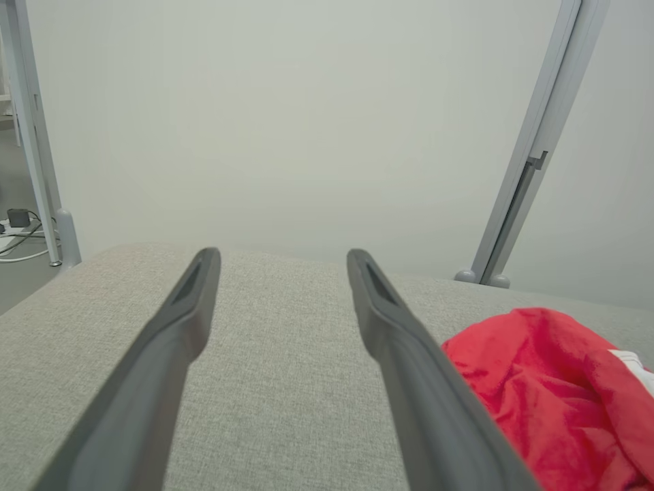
**Which one is less deep in the scene, the surface at <262, 360> or the surface at <557, 134>? Answer in a sentence.**
The surface at <262, 360> is closest.

**How far is the surface at <328, 226> from me, looking through this camera? No need to be exact. Answer in a sentence.**
I'd say 0.74 meters.

**How far away does the surface at <504, 172> sit from the point where this was shot? No need to be exact. Answer in a sentence.**
Its depth is about 0.66 meters.

